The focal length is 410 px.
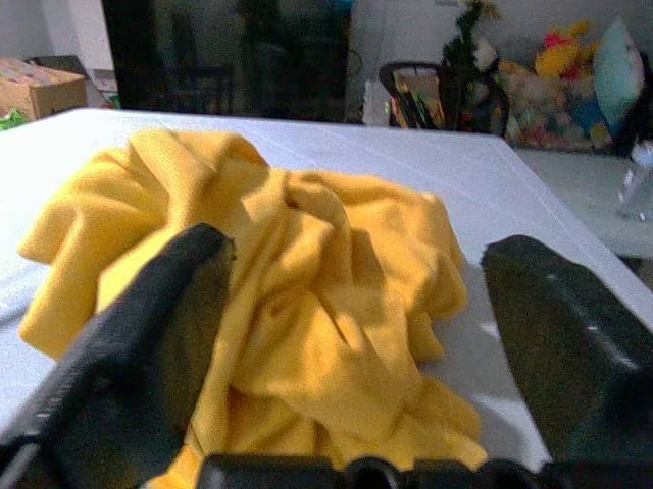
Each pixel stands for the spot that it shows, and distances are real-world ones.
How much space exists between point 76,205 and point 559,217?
0.433m

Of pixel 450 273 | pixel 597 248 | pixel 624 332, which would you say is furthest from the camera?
pixel 597 248

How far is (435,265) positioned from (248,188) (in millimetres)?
101

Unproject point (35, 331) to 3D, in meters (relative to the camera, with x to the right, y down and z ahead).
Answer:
(-0.124, 0.039, 0.179)

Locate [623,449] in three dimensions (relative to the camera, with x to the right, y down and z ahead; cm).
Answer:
(4.5, 3.1, 6.3)

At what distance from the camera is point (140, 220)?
180 mm

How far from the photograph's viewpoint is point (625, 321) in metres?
0.066

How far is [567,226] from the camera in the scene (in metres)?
0.414

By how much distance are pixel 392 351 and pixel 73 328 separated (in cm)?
14.0

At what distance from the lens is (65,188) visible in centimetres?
18.3

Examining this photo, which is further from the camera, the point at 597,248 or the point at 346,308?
the point at 597,248

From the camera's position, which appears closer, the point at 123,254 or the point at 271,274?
the point at 271,274

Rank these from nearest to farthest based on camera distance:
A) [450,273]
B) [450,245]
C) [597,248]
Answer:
1. [450,273]
2. [450,245]
3. [597,248]

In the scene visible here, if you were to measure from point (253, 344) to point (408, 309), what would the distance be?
76mm

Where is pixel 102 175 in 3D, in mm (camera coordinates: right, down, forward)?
(-98, -29, 183)

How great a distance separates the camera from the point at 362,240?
209mm

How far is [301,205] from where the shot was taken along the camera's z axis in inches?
7.66

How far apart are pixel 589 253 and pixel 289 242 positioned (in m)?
0.321

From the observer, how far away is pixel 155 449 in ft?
0.217

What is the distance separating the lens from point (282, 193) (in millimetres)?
185

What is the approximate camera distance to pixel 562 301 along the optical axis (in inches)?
2.85

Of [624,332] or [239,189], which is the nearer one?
[624,332]

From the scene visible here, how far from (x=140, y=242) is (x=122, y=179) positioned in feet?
0.095
